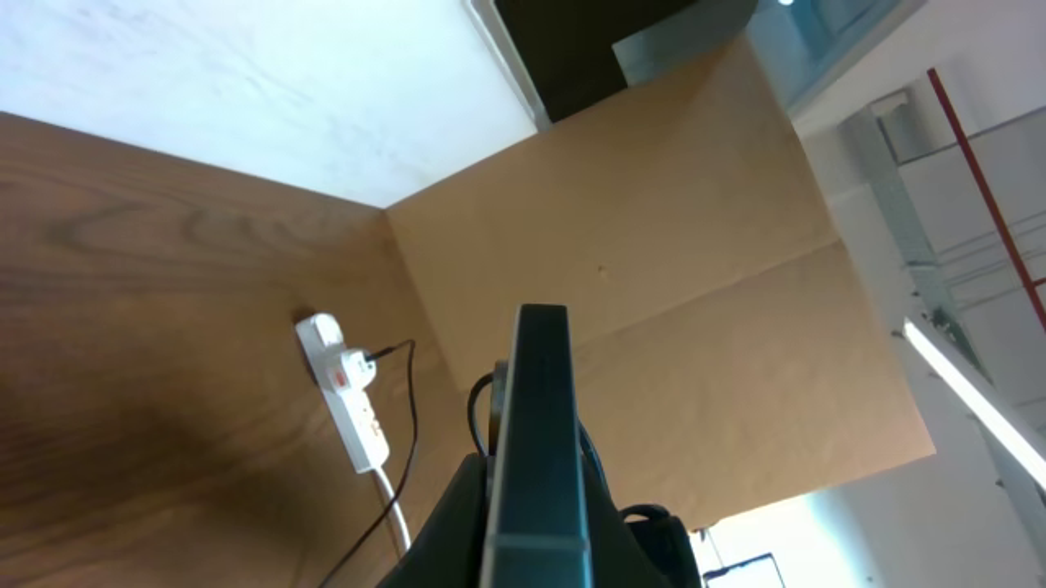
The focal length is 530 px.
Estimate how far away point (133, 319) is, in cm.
45.1
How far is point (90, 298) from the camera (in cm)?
42.2
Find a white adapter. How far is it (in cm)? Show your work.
Location: (344, 368)
Edges: (320, 314), (384, 461)
Size in the image = √((384 − 320)² + (461 − 314)²) = 160 px
True size ≈ 20.5 cm
Depth = focal length × true size ÷ size in the image = 530 × 20.5 ÷ 160 = 67.9 cm
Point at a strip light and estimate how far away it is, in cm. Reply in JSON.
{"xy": [1019, 438], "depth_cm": 226.8}
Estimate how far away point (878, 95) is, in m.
2.626
